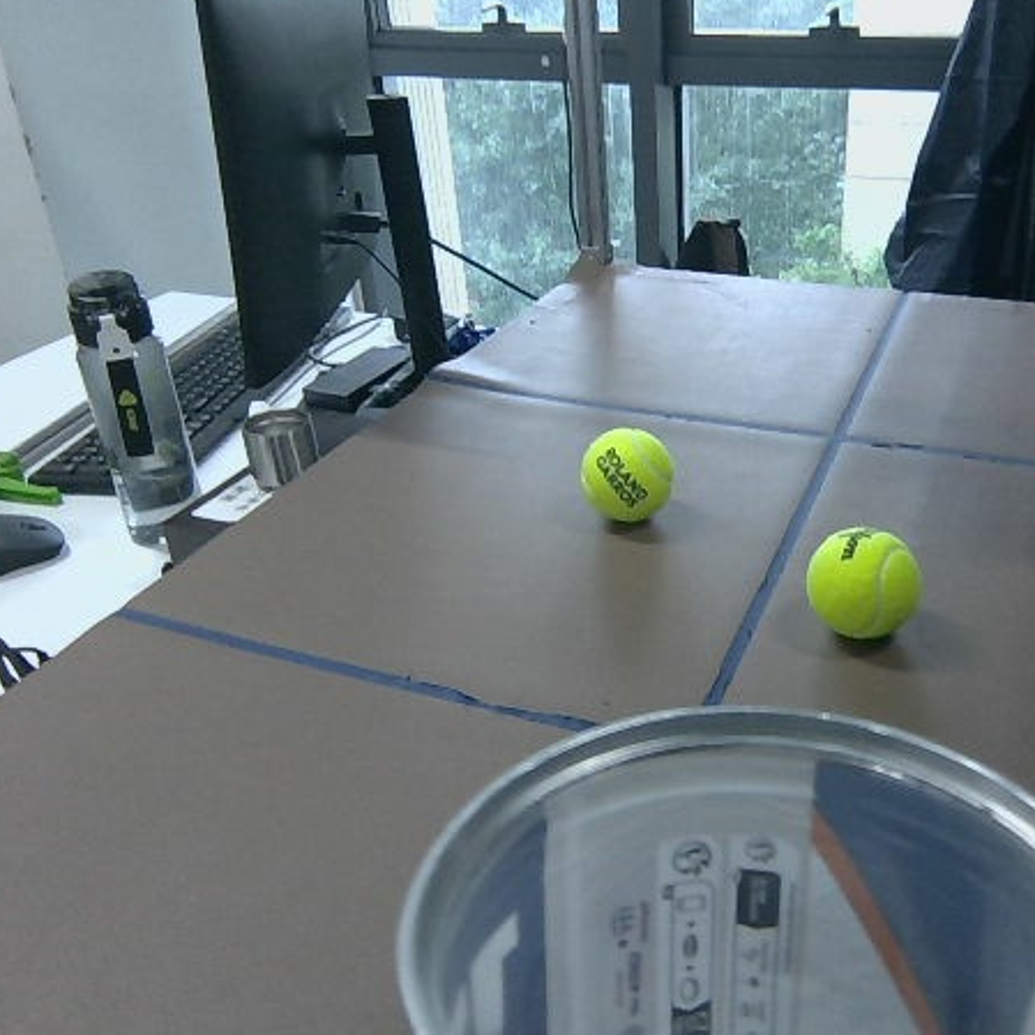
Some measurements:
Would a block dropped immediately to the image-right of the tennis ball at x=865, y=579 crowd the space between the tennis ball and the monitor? no
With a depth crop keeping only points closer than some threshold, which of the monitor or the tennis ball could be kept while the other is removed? the tennis ball
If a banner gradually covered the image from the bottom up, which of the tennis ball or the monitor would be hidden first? the tennis ball
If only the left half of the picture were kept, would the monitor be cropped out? no
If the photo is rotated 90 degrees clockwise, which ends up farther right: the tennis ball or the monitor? the monitor
